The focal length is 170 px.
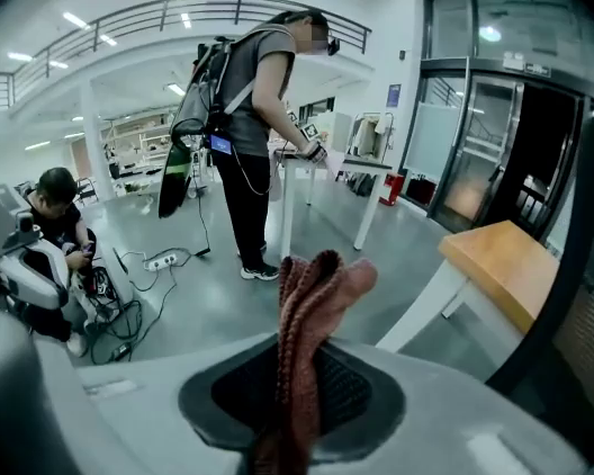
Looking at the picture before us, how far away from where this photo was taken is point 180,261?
45.94 inches

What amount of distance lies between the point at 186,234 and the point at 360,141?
3.045m

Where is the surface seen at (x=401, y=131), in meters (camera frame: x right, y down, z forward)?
(1.738, -1.827, 2.415)

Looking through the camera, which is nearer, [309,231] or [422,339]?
[422,339]

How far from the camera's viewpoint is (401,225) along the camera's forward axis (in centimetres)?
205.6

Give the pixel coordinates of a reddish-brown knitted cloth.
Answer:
(312,310)

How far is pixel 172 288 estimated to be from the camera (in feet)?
3.096

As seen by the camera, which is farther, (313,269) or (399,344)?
(399,344)

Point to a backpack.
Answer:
(196, 105)

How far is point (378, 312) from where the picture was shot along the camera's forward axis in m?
0.932

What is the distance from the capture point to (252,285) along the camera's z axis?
105.2 cm

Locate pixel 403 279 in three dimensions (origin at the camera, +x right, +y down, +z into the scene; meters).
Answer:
(0.838, 0.320, 1.190)

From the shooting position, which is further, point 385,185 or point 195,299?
point 385,185

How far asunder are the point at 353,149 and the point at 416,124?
4.110ft

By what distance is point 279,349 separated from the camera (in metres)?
0.079

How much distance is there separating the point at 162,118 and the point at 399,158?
4232 mm

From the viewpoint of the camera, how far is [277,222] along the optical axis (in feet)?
5.900

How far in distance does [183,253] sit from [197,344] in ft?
2.684

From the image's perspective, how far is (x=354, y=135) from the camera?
3031mm
